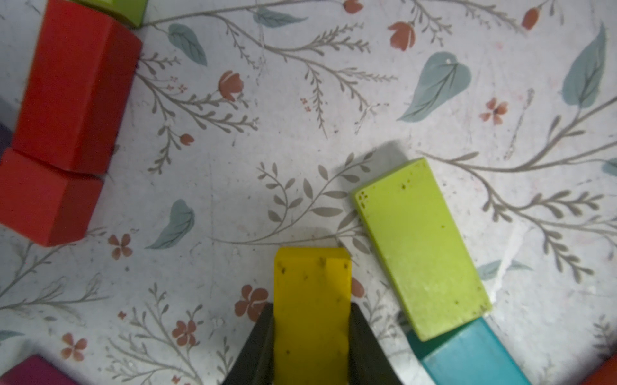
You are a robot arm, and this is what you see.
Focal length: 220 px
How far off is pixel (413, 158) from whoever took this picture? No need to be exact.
9 cm

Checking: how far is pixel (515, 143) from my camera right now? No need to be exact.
9 cm

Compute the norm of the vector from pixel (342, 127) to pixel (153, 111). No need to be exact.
9 cm

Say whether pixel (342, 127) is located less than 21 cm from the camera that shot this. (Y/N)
Y

